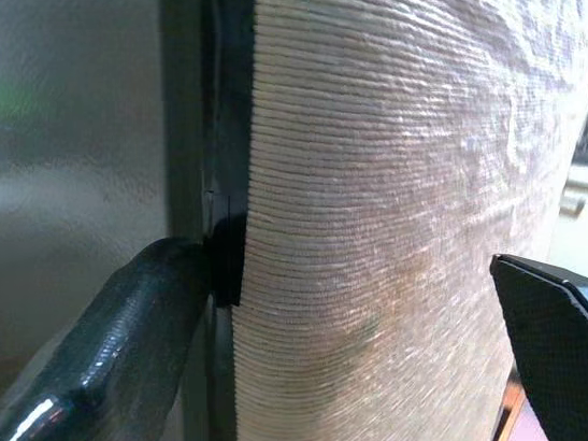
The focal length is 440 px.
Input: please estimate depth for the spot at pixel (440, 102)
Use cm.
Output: Its depth is about 8.9 centimetres.
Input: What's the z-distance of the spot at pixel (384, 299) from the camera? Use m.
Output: 0.105 metres.
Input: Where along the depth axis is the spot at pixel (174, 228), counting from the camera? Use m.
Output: Looks like 0.110 metres.
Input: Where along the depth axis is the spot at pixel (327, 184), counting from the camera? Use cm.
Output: It's roughly 7.8 centimetres from the lens.
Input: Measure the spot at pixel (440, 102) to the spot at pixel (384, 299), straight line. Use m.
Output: They're about 0.046 metres apart.
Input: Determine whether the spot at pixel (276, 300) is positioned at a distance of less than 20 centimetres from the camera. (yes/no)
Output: Yes
